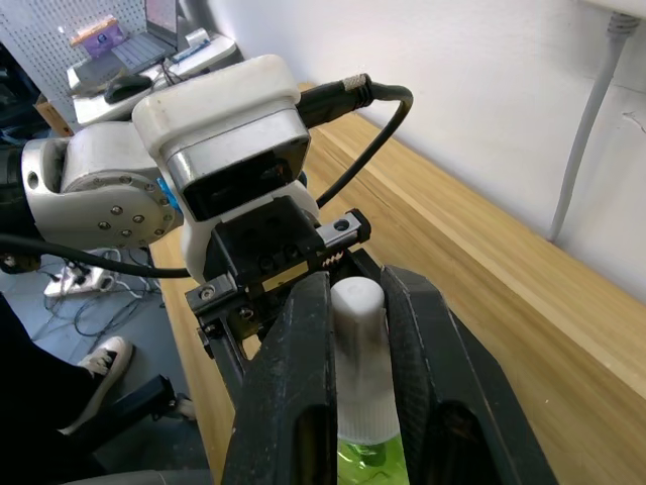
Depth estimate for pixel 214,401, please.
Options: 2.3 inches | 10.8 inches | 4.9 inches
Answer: 10.8 inches
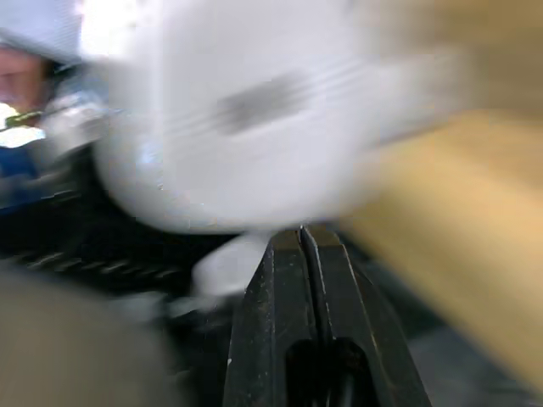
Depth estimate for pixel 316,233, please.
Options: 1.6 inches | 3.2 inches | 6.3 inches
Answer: 3.2 inches
